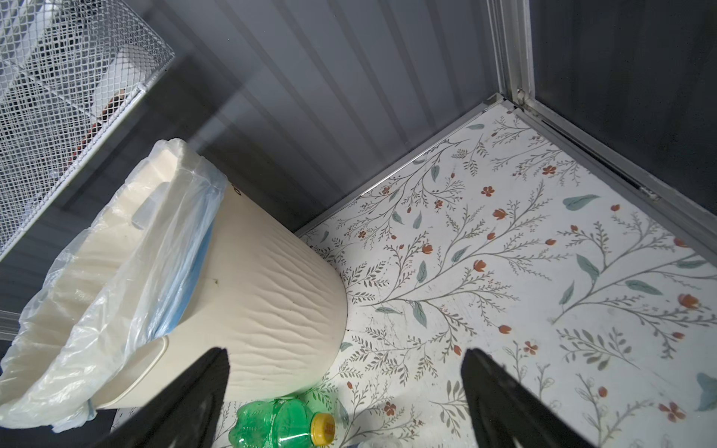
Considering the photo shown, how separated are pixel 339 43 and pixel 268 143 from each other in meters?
0.189

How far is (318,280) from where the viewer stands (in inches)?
14.10

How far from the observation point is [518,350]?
266 mm

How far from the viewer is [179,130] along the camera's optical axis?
404 mm

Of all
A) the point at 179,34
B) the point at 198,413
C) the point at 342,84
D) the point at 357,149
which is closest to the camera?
the point at 198,413

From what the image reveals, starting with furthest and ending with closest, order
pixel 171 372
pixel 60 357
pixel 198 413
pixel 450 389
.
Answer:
1. pixel 450 389
2. pixel 171 372
3. pixel 60 357
4. pixel 198 413

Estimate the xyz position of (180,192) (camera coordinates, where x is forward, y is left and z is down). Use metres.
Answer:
(0.208, 0.136, -0.020)

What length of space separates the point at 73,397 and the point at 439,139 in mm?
535

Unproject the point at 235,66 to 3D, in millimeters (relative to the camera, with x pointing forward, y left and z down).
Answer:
(359, 156, -203)

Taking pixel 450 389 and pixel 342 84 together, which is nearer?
pixel 450 389

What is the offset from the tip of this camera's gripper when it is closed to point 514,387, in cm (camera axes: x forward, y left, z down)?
(-2.4, -4.9, -0.6)

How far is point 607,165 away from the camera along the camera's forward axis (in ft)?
1.116

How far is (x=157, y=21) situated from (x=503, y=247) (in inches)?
19.90

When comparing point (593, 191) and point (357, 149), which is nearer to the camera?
point (593, 191)

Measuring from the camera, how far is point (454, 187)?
1.312ft

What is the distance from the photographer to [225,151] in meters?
0.442

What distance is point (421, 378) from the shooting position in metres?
0.305

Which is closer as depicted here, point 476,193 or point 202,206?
point 202,206

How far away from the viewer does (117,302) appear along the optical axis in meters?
0.168

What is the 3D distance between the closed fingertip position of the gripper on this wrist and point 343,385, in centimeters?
31.1

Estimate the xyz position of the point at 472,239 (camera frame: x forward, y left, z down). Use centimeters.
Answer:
(34.8, -17.6, 2.8)

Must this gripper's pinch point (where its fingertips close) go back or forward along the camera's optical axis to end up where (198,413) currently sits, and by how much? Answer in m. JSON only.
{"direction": "back", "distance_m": 0.017}

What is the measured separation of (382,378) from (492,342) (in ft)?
0.467

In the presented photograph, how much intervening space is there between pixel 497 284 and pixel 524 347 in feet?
0.218

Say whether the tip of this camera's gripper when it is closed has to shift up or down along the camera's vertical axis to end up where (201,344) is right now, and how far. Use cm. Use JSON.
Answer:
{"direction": "down", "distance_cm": 5.4}

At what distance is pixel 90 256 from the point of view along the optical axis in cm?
33.8

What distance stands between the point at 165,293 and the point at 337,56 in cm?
35.6
